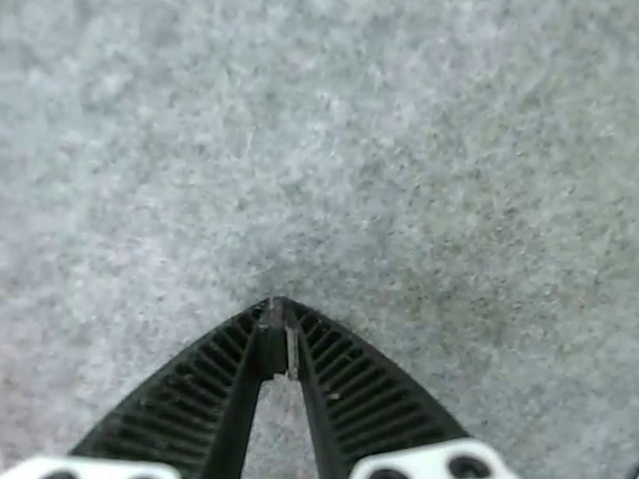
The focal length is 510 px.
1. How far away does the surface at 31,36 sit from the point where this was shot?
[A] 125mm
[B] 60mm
A
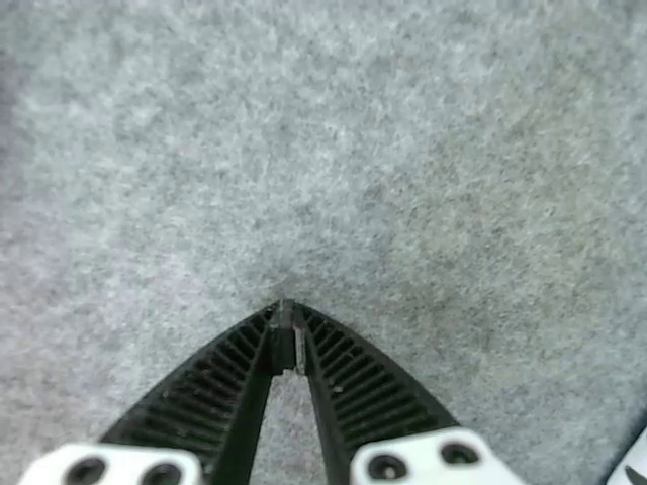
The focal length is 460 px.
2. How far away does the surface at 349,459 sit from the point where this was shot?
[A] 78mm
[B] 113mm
A
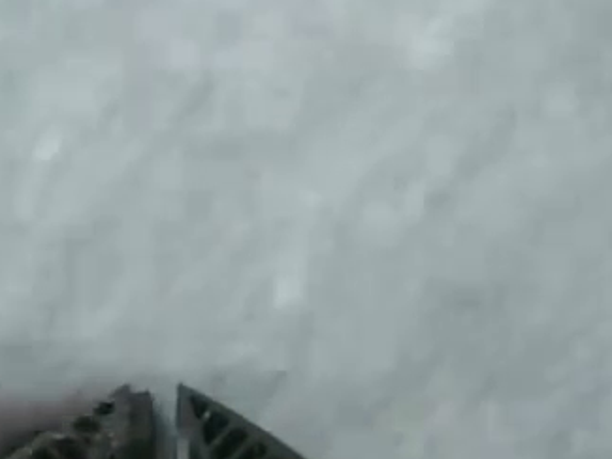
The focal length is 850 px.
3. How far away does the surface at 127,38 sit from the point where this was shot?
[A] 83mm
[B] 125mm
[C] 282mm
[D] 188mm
B
